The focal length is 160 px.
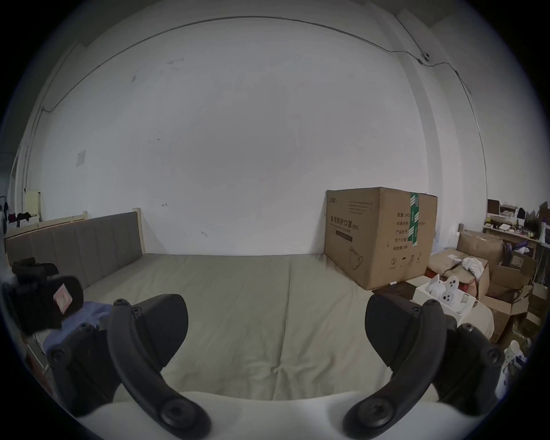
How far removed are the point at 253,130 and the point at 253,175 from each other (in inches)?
13.50

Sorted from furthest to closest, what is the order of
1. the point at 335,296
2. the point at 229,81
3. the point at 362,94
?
the point at 362,94 > the point at 229,81 > the point at 335,296

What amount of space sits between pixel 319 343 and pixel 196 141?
136.1 centimetres

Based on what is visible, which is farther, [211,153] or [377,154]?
[377,154]

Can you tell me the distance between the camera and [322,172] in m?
1.167

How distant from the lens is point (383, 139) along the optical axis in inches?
46.10

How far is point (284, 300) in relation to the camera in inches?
24.49

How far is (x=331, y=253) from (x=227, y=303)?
0.807 m

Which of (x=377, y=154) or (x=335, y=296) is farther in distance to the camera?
(x=377, y=154)

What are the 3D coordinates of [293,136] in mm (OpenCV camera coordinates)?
(141, -626, 1105)

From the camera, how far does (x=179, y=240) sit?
1.111m

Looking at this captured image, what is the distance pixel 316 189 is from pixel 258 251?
25.07 inches

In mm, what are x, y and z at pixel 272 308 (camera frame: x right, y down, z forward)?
(-9, 340, 570)

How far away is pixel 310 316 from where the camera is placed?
519 millimetres

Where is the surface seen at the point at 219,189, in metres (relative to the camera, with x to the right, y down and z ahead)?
(-0.395, -0.219, 1.103)

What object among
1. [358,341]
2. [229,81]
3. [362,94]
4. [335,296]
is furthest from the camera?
[362,94]

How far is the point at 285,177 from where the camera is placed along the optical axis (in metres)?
1.146

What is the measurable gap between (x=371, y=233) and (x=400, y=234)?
168mm

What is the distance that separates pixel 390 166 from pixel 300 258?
1193mm

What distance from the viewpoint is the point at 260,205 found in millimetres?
1153

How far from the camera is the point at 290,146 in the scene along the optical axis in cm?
111.5

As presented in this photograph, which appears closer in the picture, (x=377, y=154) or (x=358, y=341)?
(x=358, y=341)

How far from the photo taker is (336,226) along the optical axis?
3.419 feet
